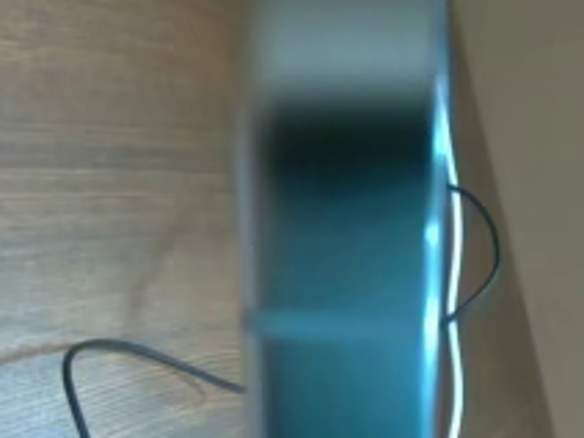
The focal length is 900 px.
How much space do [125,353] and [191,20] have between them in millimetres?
233

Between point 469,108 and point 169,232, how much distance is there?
50.6 cm

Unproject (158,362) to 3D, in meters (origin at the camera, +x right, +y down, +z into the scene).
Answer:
(-0.073, 0.080, 0.497)

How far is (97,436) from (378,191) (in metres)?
0.427

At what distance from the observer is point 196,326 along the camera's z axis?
1.735 ft

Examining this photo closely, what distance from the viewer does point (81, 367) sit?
17.86 inches

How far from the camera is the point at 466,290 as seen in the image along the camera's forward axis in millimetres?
839

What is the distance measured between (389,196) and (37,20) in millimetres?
474

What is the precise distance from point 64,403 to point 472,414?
1.478 feet

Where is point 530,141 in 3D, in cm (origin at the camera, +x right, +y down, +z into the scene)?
(24.9, -7.9, 93.0)

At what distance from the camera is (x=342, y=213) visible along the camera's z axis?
51mm

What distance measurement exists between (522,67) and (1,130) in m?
0.621

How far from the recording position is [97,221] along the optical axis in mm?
489

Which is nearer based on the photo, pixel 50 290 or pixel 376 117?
pixel 376 117

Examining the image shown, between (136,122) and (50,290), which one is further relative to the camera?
(136,122)

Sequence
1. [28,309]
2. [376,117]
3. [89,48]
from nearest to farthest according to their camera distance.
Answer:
[376,117]
[28,309]
[89,48]

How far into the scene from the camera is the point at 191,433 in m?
0.502

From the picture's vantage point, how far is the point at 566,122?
0.907m

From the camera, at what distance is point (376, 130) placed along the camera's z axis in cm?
5.0

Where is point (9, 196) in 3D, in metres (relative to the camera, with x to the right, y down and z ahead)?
(-0.136, -0.010, 0.447)

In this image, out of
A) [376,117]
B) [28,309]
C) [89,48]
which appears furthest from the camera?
[89,48]

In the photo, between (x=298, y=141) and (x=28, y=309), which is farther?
(x=28, y=309)

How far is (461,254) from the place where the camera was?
84.3 cm
